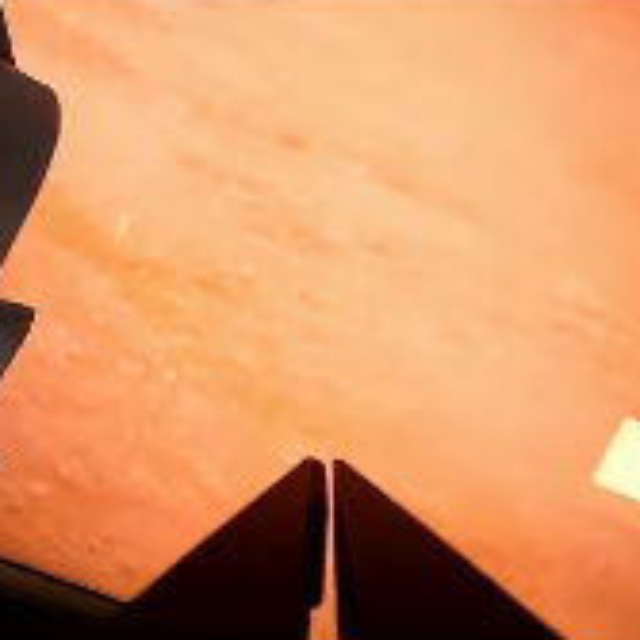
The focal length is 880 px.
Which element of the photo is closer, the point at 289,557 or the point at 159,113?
the point at 289,557

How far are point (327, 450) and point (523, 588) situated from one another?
0.108 meters

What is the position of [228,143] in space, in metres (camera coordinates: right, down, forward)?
(-0.038, -0.072, 0.364)

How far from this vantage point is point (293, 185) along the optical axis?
0.366m

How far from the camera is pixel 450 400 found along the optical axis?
375 millimetres

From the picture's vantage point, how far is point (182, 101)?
362mm

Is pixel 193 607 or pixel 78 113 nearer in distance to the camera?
pixel 193 607

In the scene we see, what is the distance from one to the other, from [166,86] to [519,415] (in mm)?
201

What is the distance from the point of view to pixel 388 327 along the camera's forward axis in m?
0.371

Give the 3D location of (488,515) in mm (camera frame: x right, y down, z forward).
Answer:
(74, 85, 380)

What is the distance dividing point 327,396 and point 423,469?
5.3 centimetres

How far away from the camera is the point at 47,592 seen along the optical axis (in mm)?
382

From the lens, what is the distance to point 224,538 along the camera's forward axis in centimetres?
12.5

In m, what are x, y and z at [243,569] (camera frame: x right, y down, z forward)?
(-0.010, 0.033, 0.114)

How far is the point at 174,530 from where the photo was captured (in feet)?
1.246

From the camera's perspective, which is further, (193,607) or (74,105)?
(74,105)

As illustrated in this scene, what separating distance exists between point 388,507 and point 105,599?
283mm

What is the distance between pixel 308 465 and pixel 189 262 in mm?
218

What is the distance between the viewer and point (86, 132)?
1.190 ft

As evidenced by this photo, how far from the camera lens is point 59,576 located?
14.96 inches
